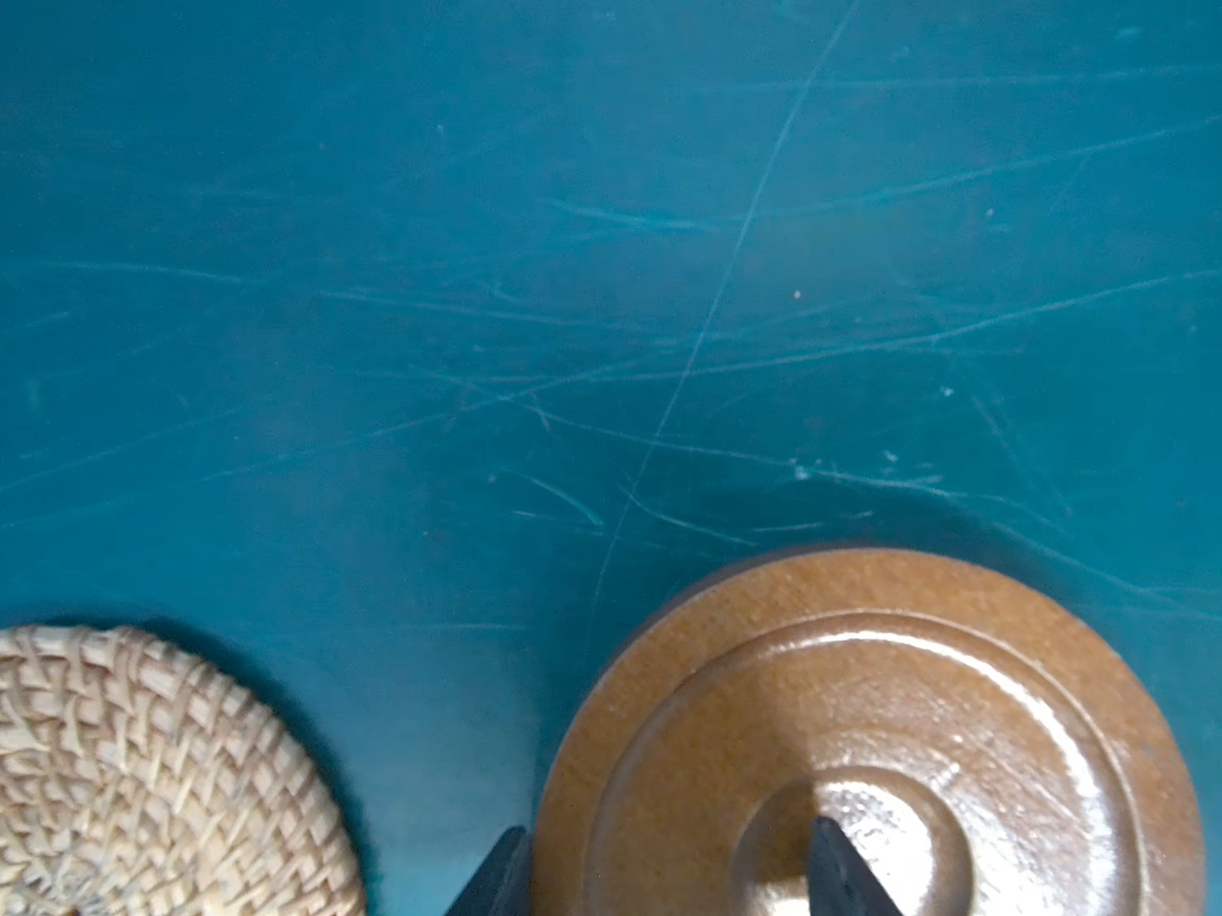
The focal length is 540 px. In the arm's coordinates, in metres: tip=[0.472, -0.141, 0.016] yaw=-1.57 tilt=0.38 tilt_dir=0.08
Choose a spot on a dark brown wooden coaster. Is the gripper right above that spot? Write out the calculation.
Dark brown wooden coaster: pixel (953, 714)
Spot straight below the gripper: (665, 844)
Error right in the image ≈ 0.045 m
Error up in the image ≈ 0.025 m
Image right, in the arm's axes = (cos(yaw), sin(yaw)) = (cos(-1.57), sin(-1.57)) = (0.001, -1.000)
Image up, in the arm's axes = (-sin(yaw), cos(yaw)) = (1.000, 0.001)
Move = error right × image right + error up × image up = 0.045 × (0.001, -1.000) + 0.025 × (1.000, 0.001) = (0.025, -0.045) m
Goal = tip + move = (0.472, -0.141) + (0.025, -0.045) = (0.497, -0.186) m
Length of the move = √(0.025² + (-0.045)²) = 0.051 m
Lined up (within 0.02 m)? 0.051 ≥ 0.02, so no
